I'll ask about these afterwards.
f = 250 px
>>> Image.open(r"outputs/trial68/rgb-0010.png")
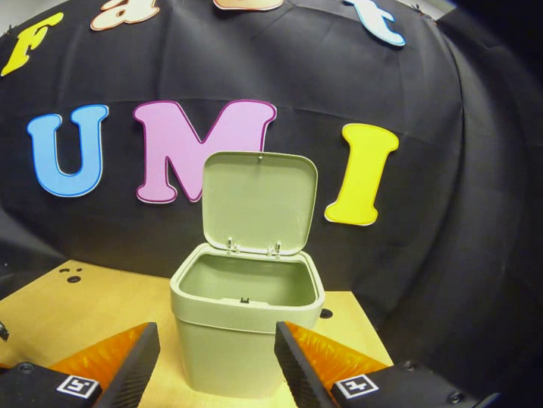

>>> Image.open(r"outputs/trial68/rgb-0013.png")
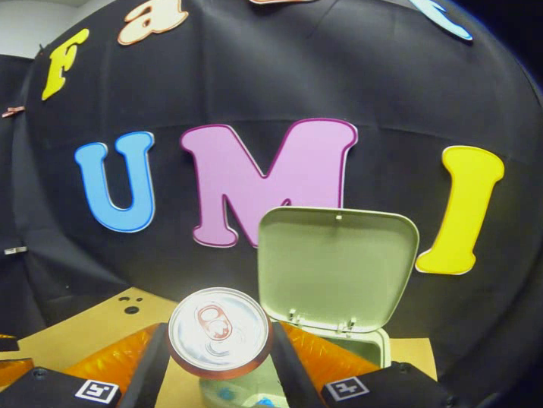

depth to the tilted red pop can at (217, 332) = 105 mm
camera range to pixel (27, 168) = 584 mm
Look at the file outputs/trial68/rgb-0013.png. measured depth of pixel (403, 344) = 507 mm
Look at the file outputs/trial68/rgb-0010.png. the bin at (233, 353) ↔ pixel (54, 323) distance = 503 mm
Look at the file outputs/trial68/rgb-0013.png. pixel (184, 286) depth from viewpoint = 647 mm
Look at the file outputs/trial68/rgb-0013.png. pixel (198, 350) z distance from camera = 96 mm
